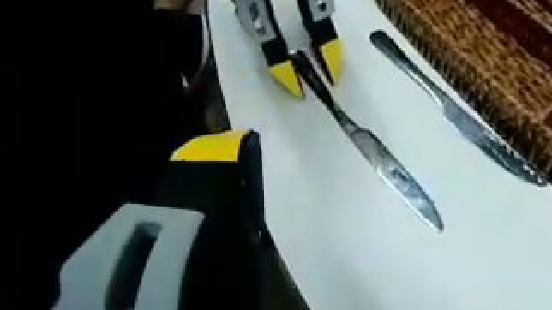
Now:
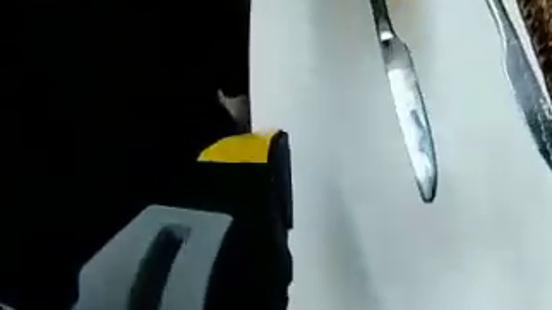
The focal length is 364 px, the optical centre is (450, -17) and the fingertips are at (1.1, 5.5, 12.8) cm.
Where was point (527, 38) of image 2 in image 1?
[455, 94]
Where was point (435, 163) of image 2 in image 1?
[430, 201]
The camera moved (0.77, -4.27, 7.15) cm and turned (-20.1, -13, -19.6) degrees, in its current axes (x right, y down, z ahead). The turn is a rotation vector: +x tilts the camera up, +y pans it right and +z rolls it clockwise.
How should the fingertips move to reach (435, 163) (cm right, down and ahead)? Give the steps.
Match in image 1: (430, 201)
Lens distortion: too large to triangulate
Depth by eye ≈ 20.2 cm
Right of the camera ≈ -0.9 cm
Down from the camera ≈ 11.0 cm
Offset = (right, down, depth) - fingertips = (-0.9, 11.0, 20.2) - (1.1, 5.5, 12.8) = (-2.0, 5.5, 7.4) cm
Between the fingers? no
